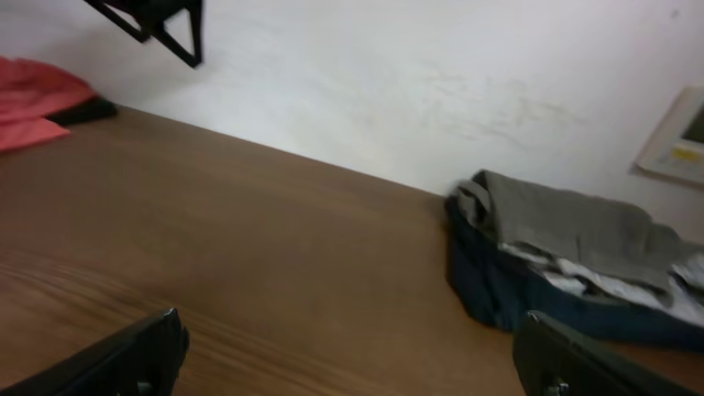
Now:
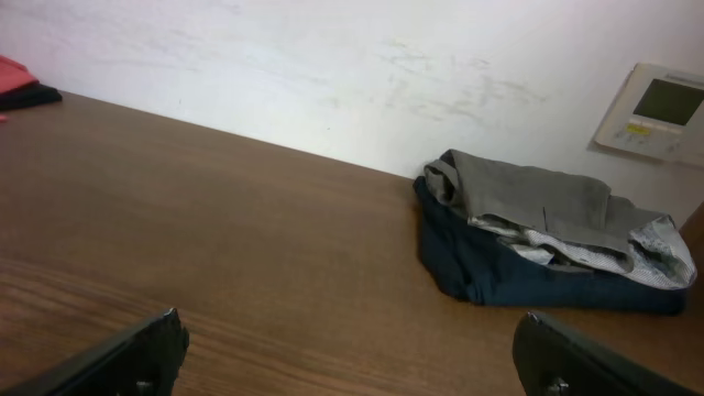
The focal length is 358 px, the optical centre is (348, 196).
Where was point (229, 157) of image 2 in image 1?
[267, 172]
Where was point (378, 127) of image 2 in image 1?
[412, 145]
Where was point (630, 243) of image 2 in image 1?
[671, 276]
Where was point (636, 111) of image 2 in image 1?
[683, 135]
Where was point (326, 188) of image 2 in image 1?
[358, 205]
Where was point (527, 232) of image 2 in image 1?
[559, 261]
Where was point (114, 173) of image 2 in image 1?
[164, 186]
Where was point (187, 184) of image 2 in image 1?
[228, 198]
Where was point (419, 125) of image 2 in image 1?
[452, 145]
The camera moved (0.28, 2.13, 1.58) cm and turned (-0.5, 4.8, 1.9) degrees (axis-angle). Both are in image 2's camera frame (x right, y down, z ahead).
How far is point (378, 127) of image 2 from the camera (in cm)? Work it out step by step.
In image 1: (412, 145)
Lens distortion: small
With the camera's turn undone = (412, 145) rotated by (0.5, -4.8, -1.9) degrees = (380, 141)
Parallax in y = 141 - 127 = 14 px
Pixels from centre = 141 - 196 = -55 px
Depth = (focal length × move down - pixels from centre × move ahead) / parallax = (358 × 2.13 - (-55) × 1.58) / 14 = (762.54 - (-86.9)) / 14 = 849.44 / 14 = 60.7 cm
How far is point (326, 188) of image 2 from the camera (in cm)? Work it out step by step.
In image 1: (358, 205)
Lens distortion: small
With the camera's turn undone = (358, 205) rotated by (0.5, -4.8, -1.9) degrees = (328, 202)
Parallax in y = 202 - 188 = 14 px
Pixels from centre = 202 - 196 = 6 px
Depth = (focal length × move down - pixels from centre × move ahead) / parallax = (358 × 2.13 - 6 × 1.58) / 14 = (762.54 - 9.48) / 14 = 753.06 / 14 = 53.8 cm
